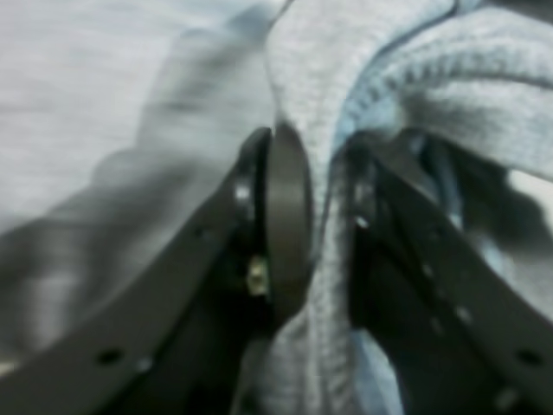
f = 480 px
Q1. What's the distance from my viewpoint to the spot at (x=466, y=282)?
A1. About 68 mm.

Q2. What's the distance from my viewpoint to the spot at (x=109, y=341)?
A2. About 64 mm.

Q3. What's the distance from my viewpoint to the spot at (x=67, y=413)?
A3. About 52 mm.

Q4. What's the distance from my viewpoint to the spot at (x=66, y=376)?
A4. About 59 mm.

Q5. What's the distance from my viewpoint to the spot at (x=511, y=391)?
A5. About 50 mm.

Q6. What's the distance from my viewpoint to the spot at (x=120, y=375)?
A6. About 58 mm.

